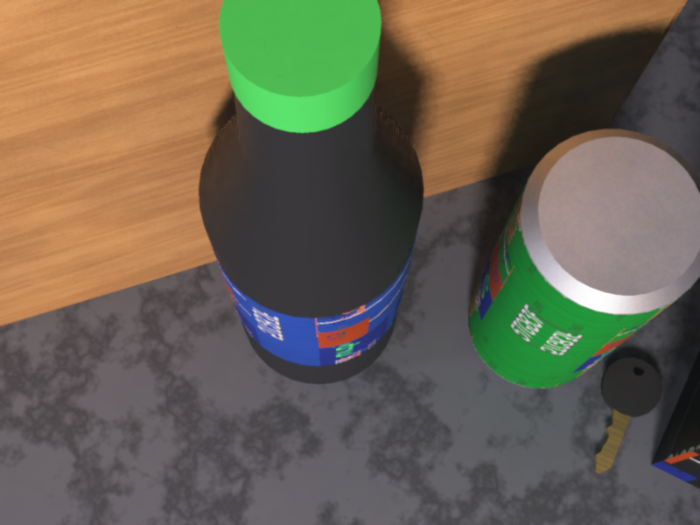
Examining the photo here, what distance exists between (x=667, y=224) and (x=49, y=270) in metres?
0.208

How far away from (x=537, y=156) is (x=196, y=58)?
0.654 feet

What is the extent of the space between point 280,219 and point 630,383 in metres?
0.207

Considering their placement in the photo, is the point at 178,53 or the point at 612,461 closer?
the point at 178,53

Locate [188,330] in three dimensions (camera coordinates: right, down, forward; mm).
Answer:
(-62, 26, 423)

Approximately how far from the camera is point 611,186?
29.8 centimetres

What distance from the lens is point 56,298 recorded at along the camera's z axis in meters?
0.412

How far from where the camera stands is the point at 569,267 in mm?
292

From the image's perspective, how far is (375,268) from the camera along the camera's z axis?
0.283m

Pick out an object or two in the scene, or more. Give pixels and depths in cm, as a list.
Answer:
- bottle (311, 187): 24.5 cm

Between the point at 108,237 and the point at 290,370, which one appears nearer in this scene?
the point at 108,237

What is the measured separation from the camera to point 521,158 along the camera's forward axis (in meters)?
0.430

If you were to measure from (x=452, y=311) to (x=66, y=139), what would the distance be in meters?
0.186

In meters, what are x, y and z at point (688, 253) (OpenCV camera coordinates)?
(0.090, -0.002, 0.294)

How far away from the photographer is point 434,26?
11.58 inches

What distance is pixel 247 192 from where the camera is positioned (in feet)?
0.850

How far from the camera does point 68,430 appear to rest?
0.412 m
